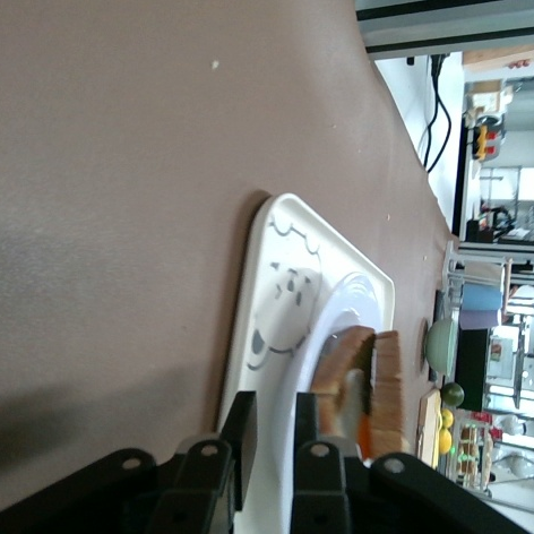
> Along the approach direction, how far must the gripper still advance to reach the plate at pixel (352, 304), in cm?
around 22.2 cm
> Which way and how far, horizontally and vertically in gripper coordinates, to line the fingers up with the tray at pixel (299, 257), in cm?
0.6 cm right, 5.6 cm up
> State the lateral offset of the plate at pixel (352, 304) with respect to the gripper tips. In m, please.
0.052 m right
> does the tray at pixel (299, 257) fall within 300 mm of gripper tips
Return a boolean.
true
